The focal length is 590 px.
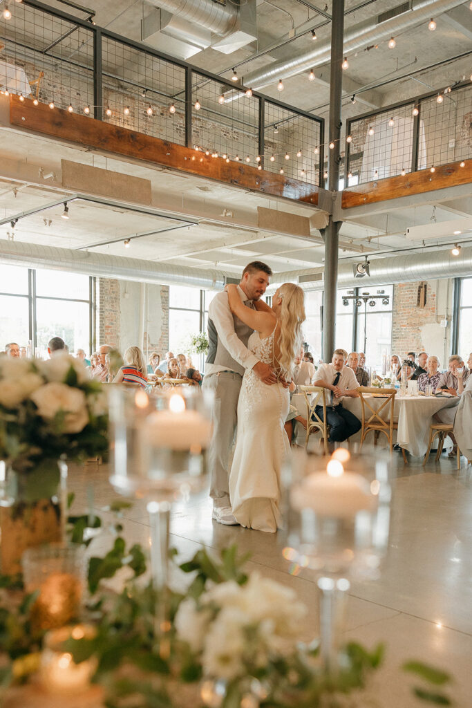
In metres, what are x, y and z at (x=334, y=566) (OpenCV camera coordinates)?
(0.13, 0.28, 0.77)

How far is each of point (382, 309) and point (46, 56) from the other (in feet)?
32.2

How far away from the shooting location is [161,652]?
2.74ft

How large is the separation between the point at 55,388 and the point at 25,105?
549 cm

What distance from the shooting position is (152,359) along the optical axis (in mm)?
13789

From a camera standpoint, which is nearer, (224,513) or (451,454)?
(224,513)

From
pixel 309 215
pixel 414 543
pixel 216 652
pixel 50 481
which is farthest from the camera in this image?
pixel 309 215

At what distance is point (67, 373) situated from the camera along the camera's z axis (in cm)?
115

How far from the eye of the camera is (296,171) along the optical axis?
12.4m

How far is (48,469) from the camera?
1.09 meters

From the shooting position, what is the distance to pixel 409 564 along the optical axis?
10.5ft

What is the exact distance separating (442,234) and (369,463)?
8.33 meters

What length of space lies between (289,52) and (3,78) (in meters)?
4.53

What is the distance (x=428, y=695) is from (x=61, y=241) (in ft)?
40.5

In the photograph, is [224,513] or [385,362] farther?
[385,362]

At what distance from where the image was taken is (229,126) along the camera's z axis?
11.7 metres

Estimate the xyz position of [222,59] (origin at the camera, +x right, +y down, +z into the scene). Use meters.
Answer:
(-0.22, -4.90, 9.79)

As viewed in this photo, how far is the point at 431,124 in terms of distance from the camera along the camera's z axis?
1092cm

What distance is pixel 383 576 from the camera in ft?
9.94

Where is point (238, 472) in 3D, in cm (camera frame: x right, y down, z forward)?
(1, 77, 383)

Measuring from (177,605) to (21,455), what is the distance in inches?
15.2

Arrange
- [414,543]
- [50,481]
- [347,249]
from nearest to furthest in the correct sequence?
[50,481] → [414,543] → [347,249]

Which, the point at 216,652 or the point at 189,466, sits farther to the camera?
the point at 189,466
